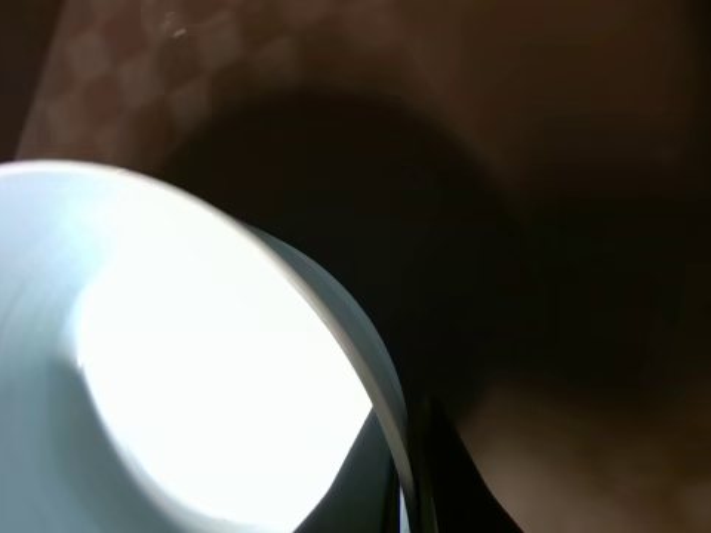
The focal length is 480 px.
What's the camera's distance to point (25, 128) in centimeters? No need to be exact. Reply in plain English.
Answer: Point (25, 128) is at a depth of 14 cm.
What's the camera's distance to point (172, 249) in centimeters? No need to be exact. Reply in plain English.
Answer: Point (172, 249) is at a depth of 12 cm.
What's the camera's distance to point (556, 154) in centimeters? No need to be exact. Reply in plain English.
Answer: Point (556, 154) is at a depth of 10 cm.
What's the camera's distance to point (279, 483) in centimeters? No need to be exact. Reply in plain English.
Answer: Point (279, 483) is at a depth of 12 cm.
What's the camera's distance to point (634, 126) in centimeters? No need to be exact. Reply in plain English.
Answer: Point (634, 126) is at a depth of 9 cm.
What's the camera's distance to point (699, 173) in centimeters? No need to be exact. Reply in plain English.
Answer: Point (699, 173) is at a depth of 9 cm.
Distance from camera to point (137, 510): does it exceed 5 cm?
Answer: Yep.
